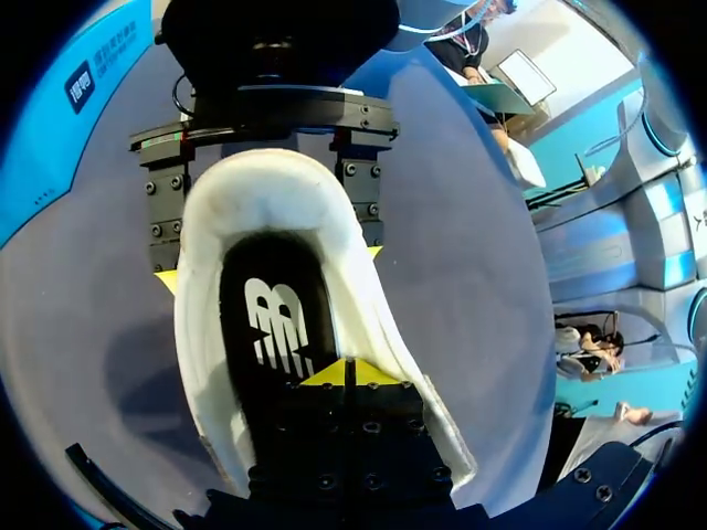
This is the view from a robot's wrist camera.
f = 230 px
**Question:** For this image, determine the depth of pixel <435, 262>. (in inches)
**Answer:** approx. 8.2 in

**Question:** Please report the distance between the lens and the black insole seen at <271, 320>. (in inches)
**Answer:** approx. 4.2 in

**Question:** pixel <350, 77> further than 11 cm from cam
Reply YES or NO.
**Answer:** YES

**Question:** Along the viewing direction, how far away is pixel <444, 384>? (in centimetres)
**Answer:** approx. 18.5 cm

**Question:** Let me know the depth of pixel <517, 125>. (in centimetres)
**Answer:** approx. 177.9 cm

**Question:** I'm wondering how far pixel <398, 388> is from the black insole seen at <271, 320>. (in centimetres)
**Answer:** approx. 6.5 cm

